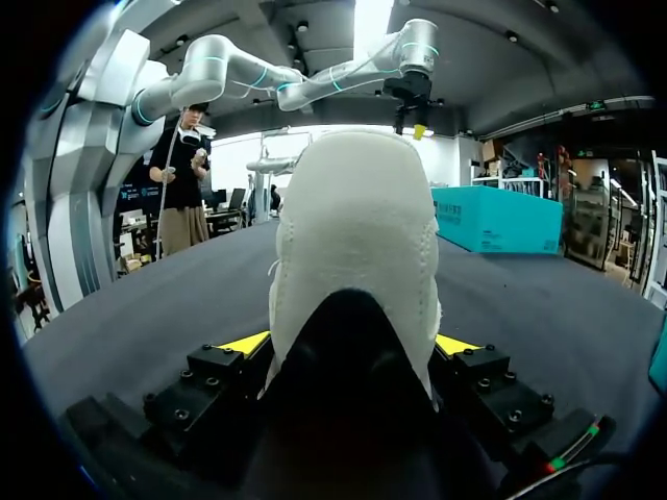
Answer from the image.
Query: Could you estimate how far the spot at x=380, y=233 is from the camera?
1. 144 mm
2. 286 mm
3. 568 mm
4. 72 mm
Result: 4
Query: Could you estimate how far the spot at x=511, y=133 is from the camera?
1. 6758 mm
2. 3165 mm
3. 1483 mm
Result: 2
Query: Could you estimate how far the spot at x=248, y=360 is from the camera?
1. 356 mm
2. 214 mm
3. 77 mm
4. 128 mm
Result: 3
